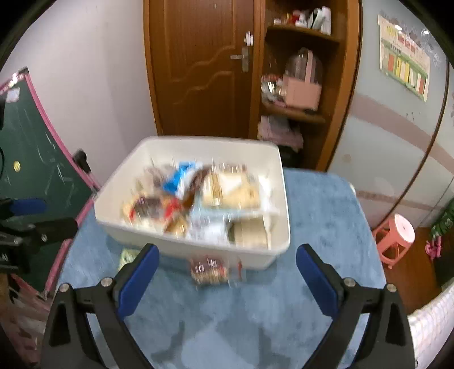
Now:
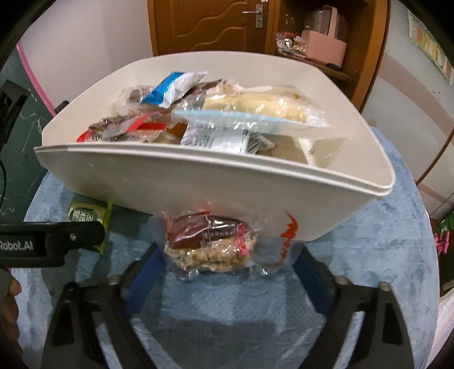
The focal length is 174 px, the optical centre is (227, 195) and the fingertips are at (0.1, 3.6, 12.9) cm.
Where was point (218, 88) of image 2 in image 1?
[209, 184]
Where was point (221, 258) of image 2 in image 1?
[214, 278]
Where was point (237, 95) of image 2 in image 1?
[220, 193]
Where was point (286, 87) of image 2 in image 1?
[249, 182]
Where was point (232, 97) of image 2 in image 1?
[218, 194]
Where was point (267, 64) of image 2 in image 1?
[245, 148]
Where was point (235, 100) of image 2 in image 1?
[219, 198]
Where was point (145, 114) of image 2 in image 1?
[169, 203]
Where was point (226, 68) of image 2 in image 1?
[215, 151]
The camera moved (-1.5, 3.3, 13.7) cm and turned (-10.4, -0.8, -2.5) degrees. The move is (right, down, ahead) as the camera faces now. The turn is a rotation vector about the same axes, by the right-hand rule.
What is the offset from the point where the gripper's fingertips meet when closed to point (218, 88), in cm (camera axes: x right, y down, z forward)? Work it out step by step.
In image 1: (209, 184)
Lens distortion: too large to triangulate
Depth by eye ~ 15.5 cm
Right of the camera ~ -0.9 cm
Down from the camera ~ -11.1 cm
Offset = (right, down, depth) - fingertips = (-0.9, -11.1, 15.5) - (0.1, 3.6, 12.9) = (-1.0, -14.7, 2.6) cm
If I closed now, would that point be between the fingertips? no
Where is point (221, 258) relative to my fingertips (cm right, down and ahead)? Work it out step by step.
In image 1: (214, 278)
Lens distortion: too large to triangulate
Depth by eye ~ 8.6 cm
Right of the camera ~ -0.3 cm
Down from the camera ~ 3.3 cm
Offset = (right, down, depth) - fingertips = (-0.3, 3.3, 8.6) - (0.1, 3.6, 12.9) = (-0.4, -0.3, -4.3) cm
If I closed now, would that point be between the fingertips? maybe
